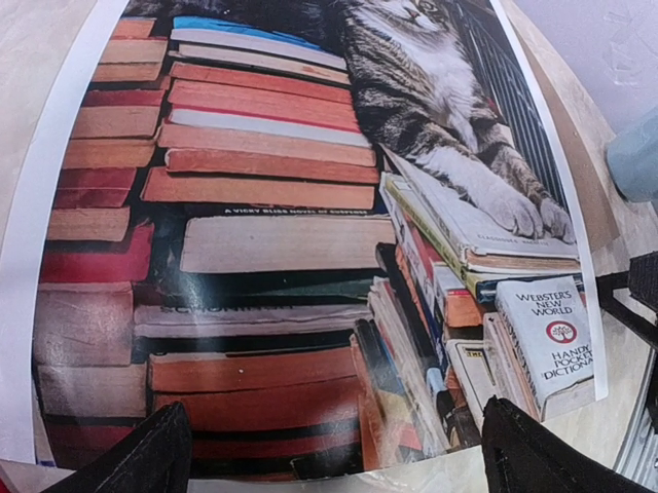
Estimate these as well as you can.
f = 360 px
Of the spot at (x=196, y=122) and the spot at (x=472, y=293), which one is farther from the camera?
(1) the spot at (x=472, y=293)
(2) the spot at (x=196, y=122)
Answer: 1
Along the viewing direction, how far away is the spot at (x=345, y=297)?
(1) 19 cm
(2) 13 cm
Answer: 2
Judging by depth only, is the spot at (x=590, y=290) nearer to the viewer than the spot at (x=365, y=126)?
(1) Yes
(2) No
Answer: 2
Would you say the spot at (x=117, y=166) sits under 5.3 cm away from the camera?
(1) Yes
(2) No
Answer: 2
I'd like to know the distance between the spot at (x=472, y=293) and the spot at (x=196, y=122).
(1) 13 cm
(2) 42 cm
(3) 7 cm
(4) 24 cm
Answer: 1
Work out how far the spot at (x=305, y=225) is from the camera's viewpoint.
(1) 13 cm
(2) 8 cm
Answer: 1
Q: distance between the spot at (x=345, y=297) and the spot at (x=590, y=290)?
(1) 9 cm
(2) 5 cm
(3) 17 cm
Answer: 3
